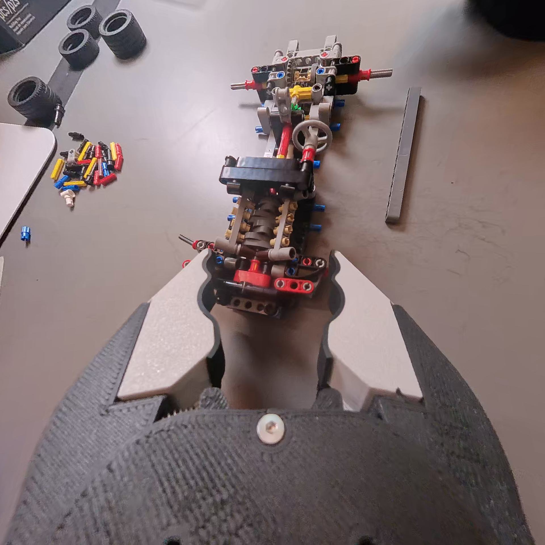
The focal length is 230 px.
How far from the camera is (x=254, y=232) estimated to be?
0.14 m

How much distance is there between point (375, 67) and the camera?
0.20 metres

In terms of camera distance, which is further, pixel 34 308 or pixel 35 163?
pixel 35 163

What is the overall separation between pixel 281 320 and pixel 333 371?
0.293ft

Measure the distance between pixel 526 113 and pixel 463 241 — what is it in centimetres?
11.3

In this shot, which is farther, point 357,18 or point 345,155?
point 357,18

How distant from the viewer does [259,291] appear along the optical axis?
13.3cm

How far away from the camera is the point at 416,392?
6.1cm

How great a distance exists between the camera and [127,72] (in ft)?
0.86

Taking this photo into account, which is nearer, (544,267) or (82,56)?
(544,267)

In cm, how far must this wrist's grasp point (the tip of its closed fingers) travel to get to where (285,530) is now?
12.8

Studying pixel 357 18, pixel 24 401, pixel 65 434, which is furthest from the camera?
pixel 357 18

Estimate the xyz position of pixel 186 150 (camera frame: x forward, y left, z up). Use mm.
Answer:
(216, 81, 115)

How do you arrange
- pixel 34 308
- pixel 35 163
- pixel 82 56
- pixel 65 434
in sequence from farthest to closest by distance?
pixel 82 56, pixel 35 163, pixel 34 308, pixel 65 434

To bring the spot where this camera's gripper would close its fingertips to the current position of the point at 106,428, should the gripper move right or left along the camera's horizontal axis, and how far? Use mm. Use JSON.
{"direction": "left", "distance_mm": 39}

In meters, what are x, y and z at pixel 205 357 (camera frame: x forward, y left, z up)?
(0.069, 0.020, -0.026)

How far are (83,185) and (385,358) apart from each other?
0.29 m

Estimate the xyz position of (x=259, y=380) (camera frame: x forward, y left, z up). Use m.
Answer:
(0.151, 0.009, -0.071)

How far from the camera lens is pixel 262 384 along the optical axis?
0.493ft

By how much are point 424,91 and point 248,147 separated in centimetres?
15.1

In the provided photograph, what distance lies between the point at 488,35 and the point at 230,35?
0.24 meters

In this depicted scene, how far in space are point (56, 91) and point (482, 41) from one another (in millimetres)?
445

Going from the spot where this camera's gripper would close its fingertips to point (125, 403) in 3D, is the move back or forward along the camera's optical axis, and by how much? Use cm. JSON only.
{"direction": "back", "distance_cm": 9.4}

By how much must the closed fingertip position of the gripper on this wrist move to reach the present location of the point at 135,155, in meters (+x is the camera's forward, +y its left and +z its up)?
(0.073, 0.135, 0.101)

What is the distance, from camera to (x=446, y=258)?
5.94 inches

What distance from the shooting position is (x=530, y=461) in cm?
11.7

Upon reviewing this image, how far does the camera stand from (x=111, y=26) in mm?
262
